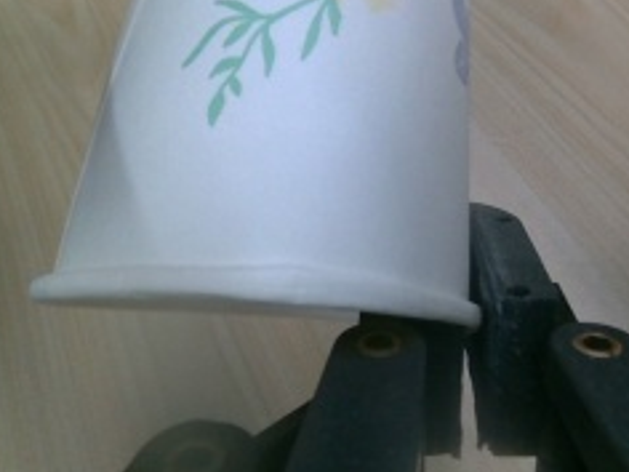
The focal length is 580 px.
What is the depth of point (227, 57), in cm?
6.7
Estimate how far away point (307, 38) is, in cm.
6.7
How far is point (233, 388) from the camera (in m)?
0.164
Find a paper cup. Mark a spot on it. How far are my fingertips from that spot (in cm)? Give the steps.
Where the fingertips would meet: pixel (447, 249), depth ≈ 11.2 cm
Paper cup: pixel (275, 185), depth ≈ 6.5 cm
Ahead = object depth − fingertip depth = 6.5 − 11.2 = -4.7 cm
Right of the fingertips ≈ -2.3 cm
Down from the fingertips ≈ -1.0 cm
Straight-line distance = √(ahead² + right² + down²) = √((-4.7)² + (-2.3)² + (-1.0)²) = 5.3 cm
